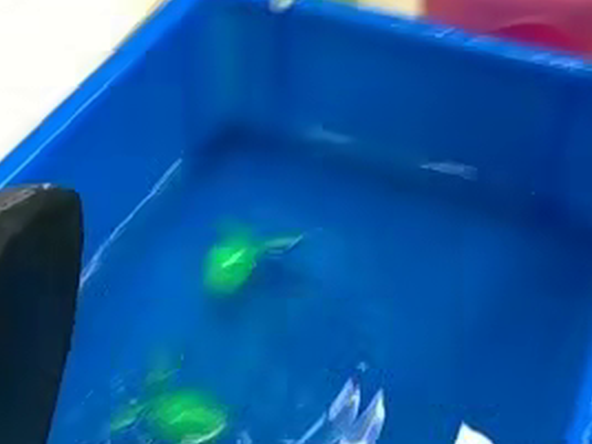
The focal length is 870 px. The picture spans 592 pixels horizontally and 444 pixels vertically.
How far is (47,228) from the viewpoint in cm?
8.4

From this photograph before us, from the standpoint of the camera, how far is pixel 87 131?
27.8cm

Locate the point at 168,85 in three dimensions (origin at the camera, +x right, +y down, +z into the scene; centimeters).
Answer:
(-4.6, -4.9, 31.6)

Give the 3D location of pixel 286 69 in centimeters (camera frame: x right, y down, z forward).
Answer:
(-0.4, -5.6, 32.6)

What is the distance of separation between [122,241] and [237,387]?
7.9 cm

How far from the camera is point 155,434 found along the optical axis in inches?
10.17

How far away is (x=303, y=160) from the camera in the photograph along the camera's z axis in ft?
1.136

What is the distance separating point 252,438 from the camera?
0.842ft

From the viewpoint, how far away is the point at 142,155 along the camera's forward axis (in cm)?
31.6

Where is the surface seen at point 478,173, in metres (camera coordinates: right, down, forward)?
(0.066, -0.018, 0.318)

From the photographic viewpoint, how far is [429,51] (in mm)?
301

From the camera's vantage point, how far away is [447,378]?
10.66 inches

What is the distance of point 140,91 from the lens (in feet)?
0.982

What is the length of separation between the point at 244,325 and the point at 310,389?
0.036 m
